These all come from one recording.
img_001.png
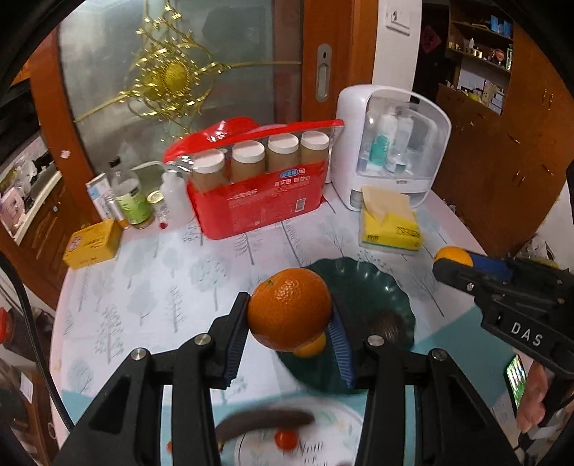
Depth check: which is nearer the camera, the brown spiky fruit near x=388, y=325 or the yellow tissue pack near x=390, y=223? brown spiky fruit
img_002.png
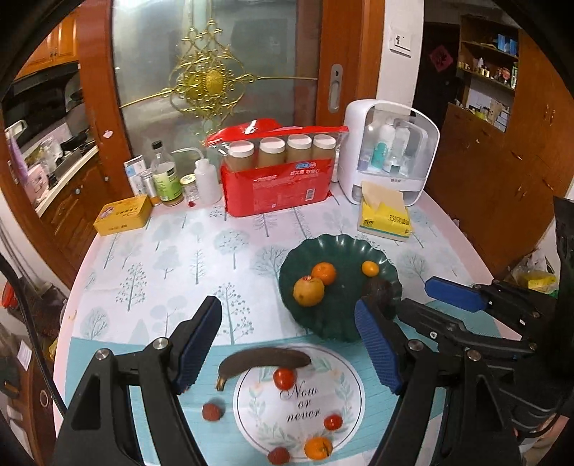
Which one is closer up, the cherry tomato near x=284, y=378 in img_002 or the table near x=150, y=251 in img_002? cherry tomato
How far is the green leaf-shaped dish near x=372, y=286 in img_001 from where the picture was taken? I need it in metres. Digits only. 0.373
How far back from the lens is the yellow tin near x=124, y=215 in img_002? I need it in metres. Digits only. 0.497
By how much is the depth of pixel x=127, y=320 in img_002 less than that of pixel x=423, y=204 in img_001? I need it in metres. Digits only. 0.206
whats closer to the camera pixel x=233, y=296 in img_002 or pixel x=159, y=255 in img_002 pixel x=233, y=296 in img_002
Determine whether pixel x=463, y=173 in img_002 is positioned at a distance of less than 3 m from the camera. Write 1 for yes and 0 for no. 1
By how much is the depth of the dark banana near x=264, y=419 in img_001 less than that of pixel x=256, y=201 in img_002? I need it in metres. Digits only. 0.309
